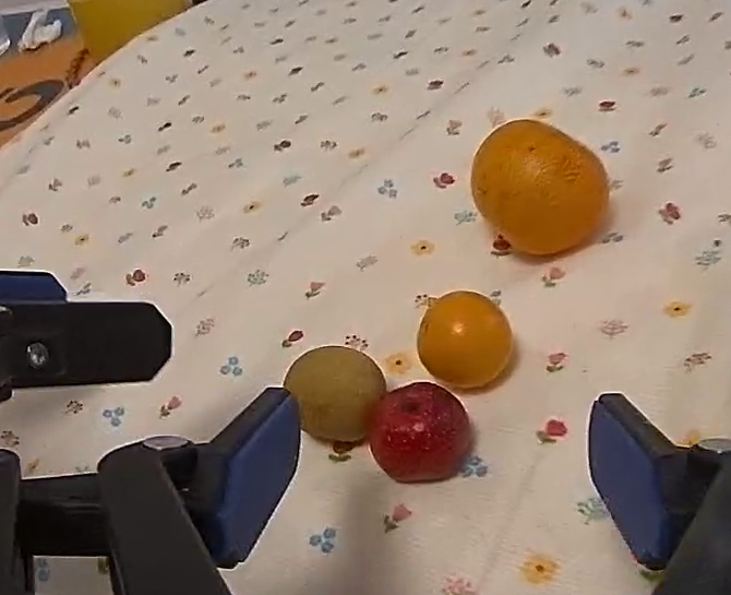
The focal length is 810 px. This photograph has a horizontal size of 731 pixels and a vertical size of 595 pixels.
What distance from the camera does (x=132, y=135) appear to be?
407mm

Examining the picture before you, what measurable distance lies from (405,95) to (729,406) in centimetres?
21.8

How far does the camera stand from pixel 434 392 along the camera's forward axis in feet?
0.66

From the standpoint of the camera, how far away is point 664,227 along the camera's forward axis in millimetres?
244

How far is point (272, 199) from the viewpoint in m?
0.32

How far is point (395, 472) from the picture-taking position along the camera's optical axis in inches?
8.00

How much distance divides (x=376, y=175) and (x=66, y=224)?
155mm

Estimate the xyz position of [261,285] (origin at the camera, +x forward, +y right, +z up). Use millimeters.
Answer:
(278, -36, 4)

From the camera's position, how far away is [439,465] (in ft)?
0.65

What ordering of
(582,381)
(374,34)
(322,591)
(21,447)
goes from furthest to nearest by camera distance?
(374,34), (21,447), (582,381), (322,591)

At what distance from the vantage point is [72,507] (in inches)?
3.53

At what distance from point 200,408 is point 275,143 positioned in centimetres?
15.0

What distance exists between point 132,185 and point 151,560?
1.040 feet

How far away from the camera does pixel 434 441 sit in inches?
7.72

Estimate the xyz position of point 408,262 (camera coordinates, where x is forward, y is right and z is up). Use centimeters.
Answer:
(27.0, 1.4, 1.2)

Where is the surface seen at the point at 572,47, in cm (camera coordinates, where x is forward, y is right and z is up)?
(34.0, 9.1, 11.0)

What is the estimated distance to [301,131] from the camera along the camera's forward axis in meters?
0.36

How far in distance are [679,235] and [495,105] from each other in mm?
109

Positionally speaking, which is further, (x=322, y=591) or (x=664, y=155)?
(x=664, y=155)

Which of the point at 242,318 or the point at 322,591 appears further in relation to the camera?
the point at 242,318

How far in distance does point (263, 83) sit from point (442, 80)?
0.10 m

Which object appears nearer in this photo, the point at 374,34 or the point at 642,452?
the point at 642,452

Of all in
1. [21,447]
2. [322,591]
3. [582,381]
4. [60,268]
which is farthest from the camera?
[60,268]
